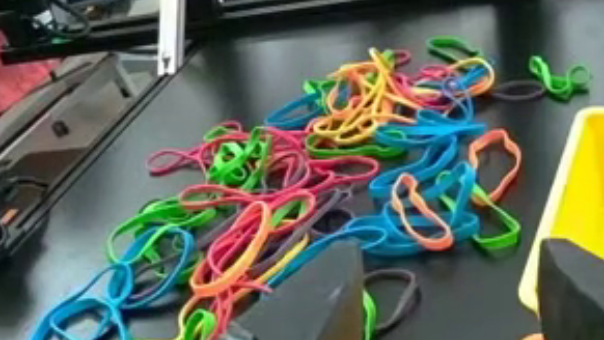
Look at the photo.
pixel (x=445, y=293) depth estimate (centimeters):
33.1
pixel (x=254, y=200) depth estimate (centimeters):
43.1
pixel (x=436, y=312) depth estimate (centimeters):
32.0
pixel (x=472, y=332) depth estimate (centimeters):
30.3
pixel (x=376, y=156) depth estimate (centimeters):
46.5
